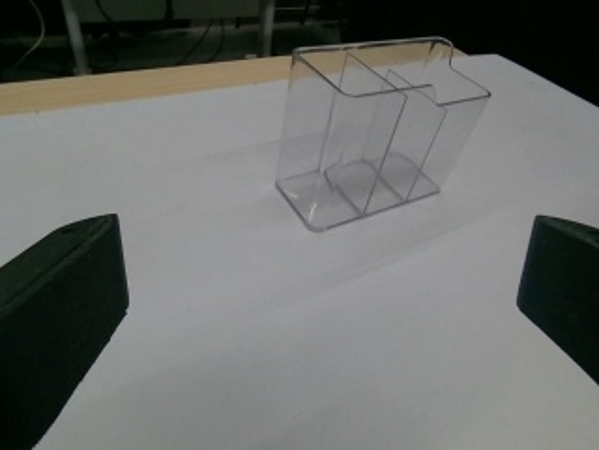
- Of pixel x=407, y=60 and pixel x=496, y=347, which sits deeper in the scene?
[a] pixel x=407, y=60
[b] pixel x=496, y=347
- a
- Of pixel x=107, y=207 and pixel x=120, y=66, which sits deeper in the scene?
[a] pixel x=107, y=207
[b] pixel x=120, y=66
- b
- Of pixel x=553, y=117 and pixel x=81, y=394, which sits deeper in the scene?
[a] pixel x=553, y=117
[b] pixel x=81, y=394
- a
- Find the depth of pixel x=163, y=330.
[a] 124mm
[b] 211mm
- b
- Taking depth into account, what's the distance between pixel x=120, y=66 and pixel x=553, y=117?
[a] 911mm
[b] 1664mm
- b
